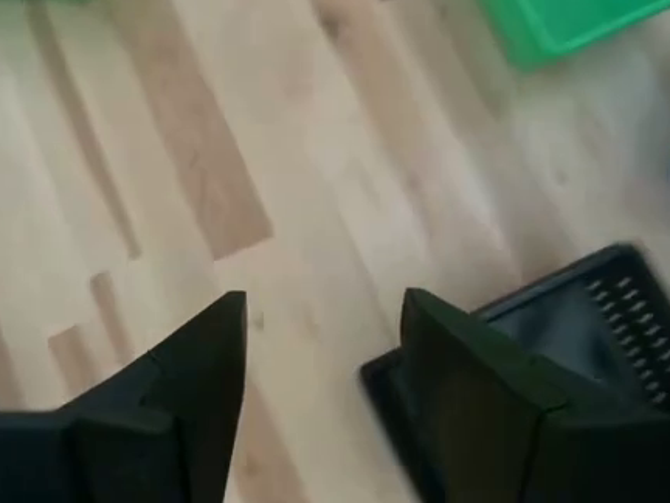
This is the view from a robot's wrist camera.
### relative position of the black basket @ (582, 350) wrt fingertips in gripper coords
6.2 inches to the right, 4.1 inches down and 5.3 inches forward, relative to the hand.

